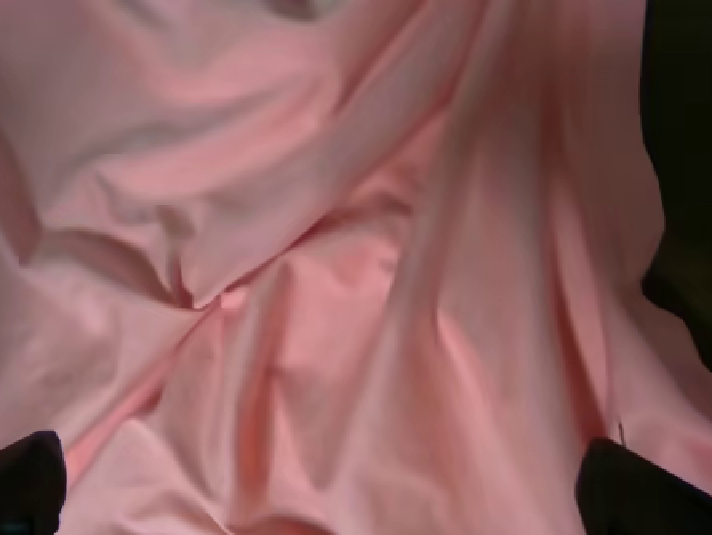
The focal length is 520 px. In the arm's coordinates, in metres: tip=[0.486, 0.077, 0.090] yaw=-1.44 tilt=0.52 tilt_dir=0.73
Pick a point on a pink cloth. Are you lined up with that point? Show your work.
Pink cloth: pixel (264, 225)
Where the gripper would land: (405, 383)
Error right in the image: about -0.050 m
Error up in the image: about 0.057 m
Image right, in the arm's axes = (cos(yaw), sin(yaw)) = (cos(-1.44), sin(-1.44)) = (0.130, -0.991)
Image up, in the arm's axes = (-sin(yaw), cos(yaw)) = (0.991, 0.130)
Move = error right * image right + error up * image up = -0.050 * (0.130, -0.991) + 0.057 * (0.991, 0.130) = (0.050, 0.057) m
Target = tip + move = (0.486, 0.077) + (0.050, 0.057) = (0.536, 0.134) m
Distance to move = sqrt(0.050^2 + 0.057^2) = 0.076 m
Lined up (within 0.02 m)? 0.076 >= 0.02, so no
